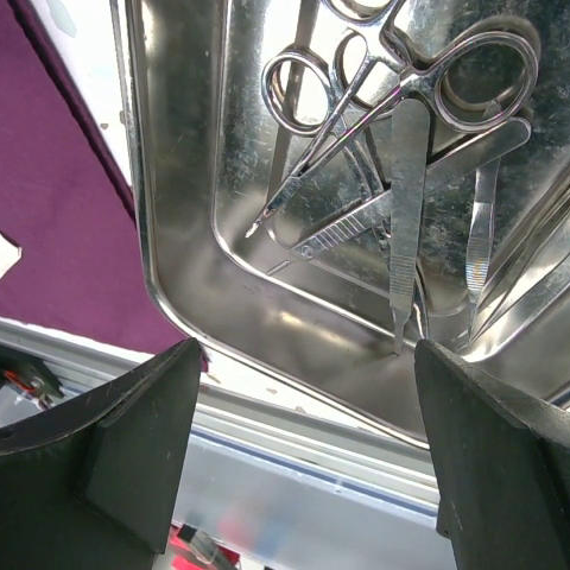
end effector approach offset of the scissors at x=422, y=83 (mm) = 48
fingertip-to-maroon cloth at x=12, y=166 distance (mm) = 206
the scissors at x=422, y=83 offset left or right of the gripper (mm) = 33 to the right
